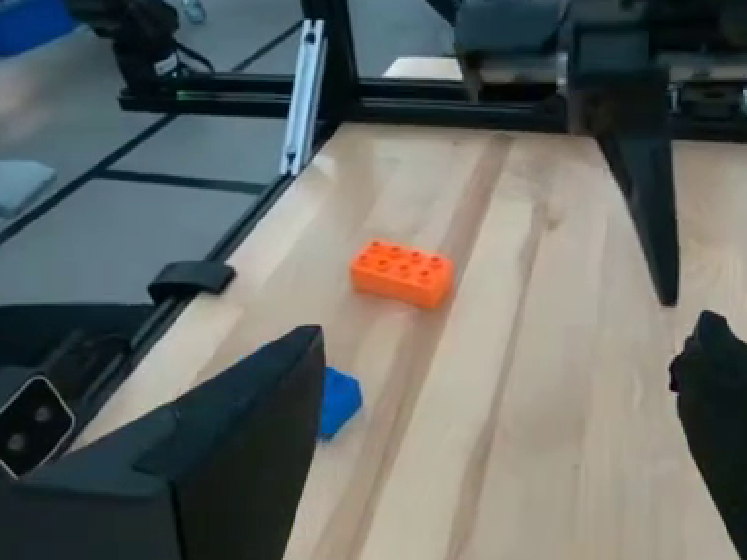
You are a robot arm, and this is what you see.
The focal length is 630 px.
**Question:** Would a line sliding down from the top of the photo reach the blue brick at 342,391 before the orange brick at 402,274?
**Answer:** No

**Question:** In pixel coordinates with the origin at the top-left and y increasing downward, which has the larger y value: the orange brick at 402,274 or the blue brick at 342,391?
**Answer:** The blue brick

